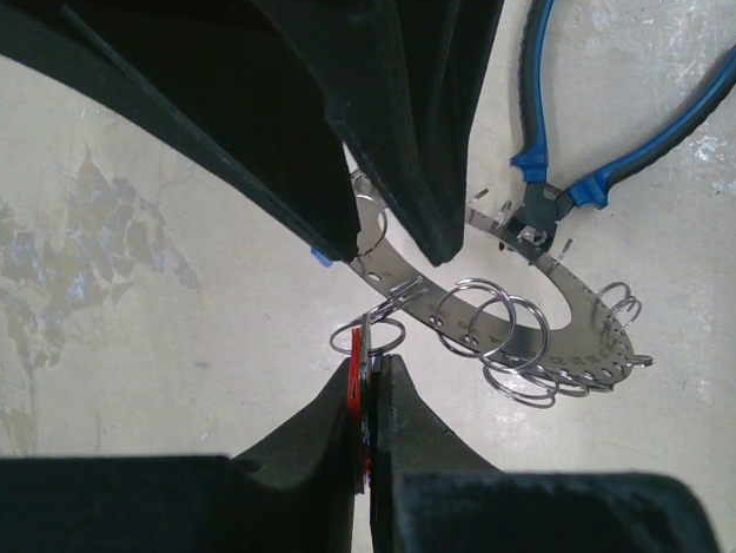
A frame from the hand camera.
Camera-to-red tag at 357,395 range? In mm, please. Use a full sentence. -> The camera sees the red tag at 357,395 at a depth of 110 mm.
Camera-to-surface at 147,57 range? In mm, please. Use a full sentence. -> The camera sees the surface at 147,57 at a depth of 81 mm.
Camera-to-surface at 359,514 range? In mm, please. Use a full sentence. -> The camera sees the surface at 359,514 at a depth of 111 mm.
